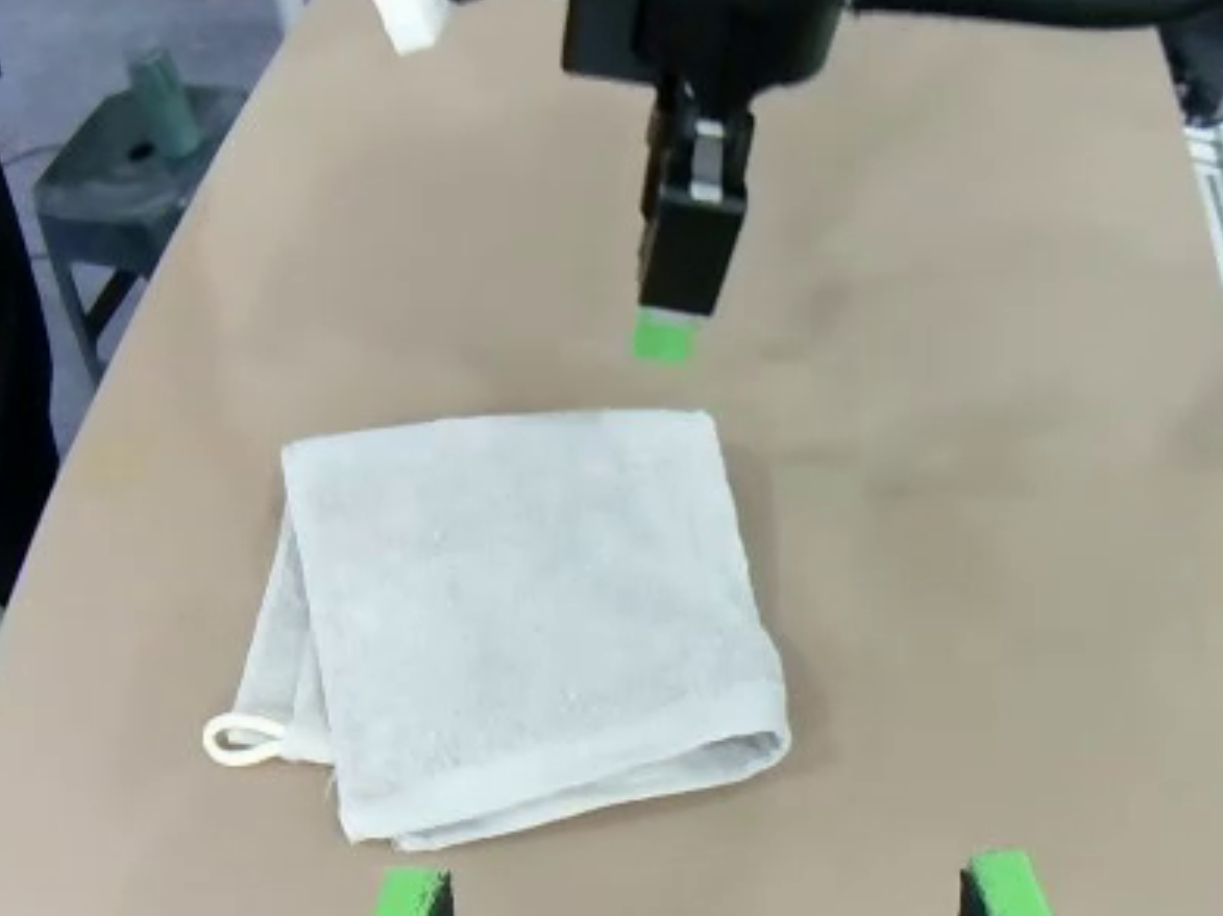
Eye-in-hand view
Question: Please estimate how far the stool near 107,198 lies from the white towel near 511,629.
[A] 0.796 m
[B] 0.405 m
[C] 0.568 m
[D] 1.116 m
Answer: D

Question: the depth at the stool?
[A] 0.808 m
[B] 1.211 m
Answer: B

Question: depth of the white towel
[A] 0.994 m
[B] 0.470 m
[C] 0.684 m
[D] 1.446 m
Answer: B

